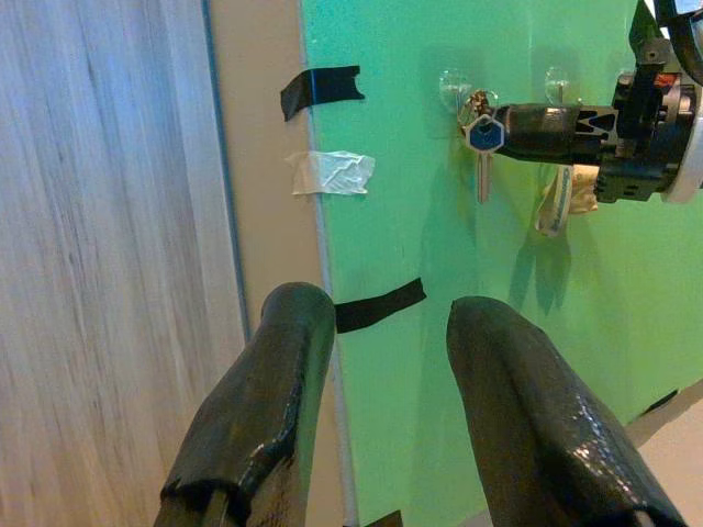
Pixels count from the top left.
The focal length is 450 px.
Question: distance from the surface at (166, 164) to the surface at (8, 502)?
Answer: about 25.4 centimeters

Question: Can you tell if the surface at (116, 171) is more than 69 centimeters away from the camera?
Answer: no

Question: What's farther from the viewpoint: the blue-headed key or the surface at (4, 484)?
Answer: the surface at (4, 484)

